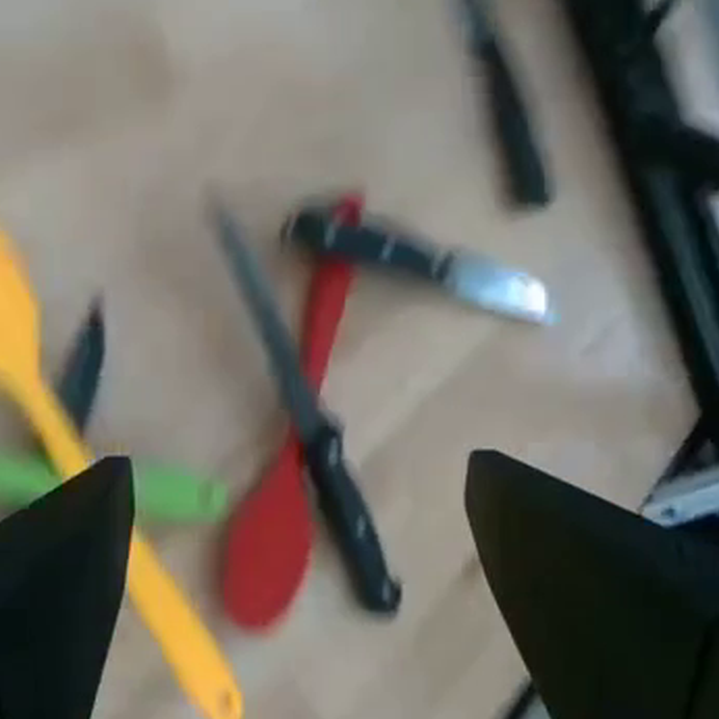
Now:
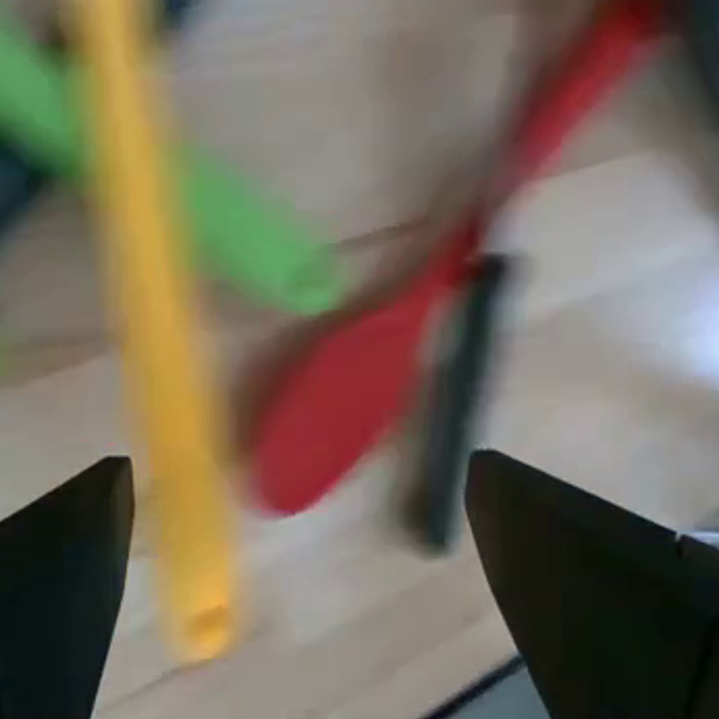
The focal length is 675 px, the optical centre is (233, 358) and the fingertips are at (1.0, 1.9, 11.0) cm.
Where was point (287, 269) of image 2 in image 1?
[195, 497]
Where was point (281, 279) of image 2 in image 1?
[195, 504]
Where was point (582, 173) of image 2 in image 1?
[364, 347]
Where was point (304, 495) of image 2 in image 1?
[274, 608]
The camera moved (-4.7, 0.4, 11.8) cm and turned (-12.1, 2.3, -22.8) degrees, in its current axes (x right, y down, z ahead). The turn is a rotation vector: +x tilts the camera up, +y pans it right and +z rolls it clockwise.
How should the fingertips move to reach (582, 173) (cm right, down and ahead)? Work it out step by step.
Match in image 1: (364, 347)
Lens distortion: small
Corrected for the turn = (364, 347) rotated by (12.1, -2.3, 22.8) degrees = (361, 254)
Shift in x = 361 - 582 = -221 px
Pixels from centre = 361 - 233 = 128 px
Depth = (focal length * move right - pixels from centre * move ahead) / shift = (675 * (-4.7) - 128 * 11.8) / (-221) = (-3172.5 - 1510.4) / (-221) = -4682.9 / (-221) = 21.2 cm
Right of the camera: about 11.1 cm
Down from the camera: about -5.9 cm
From the fingertips = (right, down, depth) - fingertips = (11.1, -5.9, 21.2) - (1.0, 1.9, 11.0) = (10.1, -7.8, 10.2) cm
Between the fingers? no
